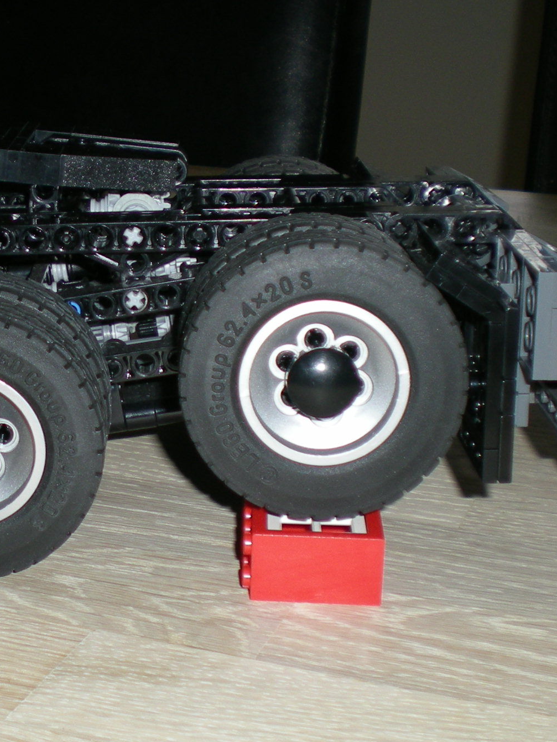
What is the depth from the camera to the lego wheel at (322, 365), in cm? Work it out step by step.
Opposite edges: (322, 214), (322, 519)
Physical size across the line of sight ≈ 7.1 cm
Apparent size = 519 − 214 = 305 px
Focal length ≈ 1570 px
Distance from the camera = focal length × physical size / apparent size = 1570 × 7.1 / 305 = 36.5 cm
